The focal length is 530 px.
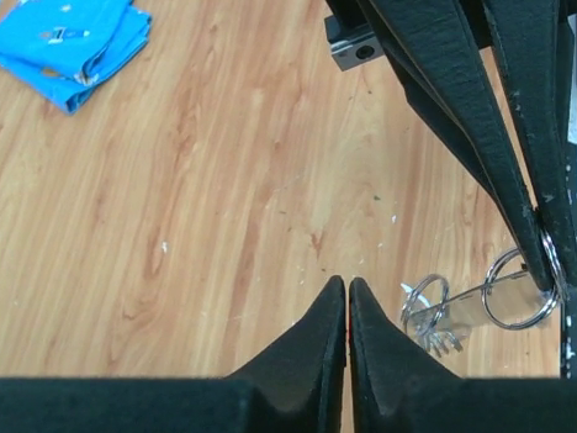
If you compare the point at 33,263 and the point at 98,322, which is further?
the point at 33,263

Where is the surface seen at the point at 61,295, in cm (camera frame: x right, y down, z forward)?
(-21.7, 7.6, 53.8)

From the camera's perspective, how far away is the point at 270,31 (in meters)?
0.584

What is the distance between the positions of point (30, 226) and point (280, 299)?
0.965 feet

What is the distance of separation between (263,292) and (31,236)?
269 mm

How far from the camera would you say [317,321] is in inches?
4.26

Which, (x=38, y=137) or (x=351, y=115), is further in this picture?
(x=38, y=137)

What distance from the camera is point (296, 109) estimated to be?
0.534m

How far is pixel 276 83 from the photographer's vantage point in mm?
553

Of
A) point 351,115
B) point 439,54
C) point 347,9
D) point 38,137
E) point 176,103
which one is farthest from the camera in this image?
point 38,137

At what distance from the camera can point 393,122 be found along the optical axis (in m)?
0.493

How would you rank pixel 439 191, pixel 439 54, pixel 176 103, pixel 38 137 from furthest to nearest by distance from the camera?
pixel 38 137
pixel 176 103
pixel 439 191
pixel 439 54

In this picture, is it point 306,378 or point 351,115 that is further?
point 351,115

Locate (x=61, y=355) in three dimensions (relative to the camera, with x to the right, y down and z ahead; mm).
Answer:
(-207, 128, 512)

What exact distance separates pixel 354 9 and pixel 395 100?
14.01 inches

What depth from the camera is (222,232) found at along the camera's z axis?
19.95 inches

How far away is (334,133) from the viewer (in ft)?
1.669

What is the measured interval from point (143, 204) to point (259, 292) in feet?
0.530

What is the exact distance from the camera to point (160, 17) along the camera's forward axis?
2.117ft

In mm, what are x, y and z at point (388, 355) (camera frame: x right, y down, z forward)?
(17, 23, 88)

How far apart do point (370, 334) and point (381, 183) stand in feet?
1.264

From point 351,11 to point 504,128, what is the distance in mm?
70

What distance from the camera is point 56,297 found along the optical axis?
538 mm
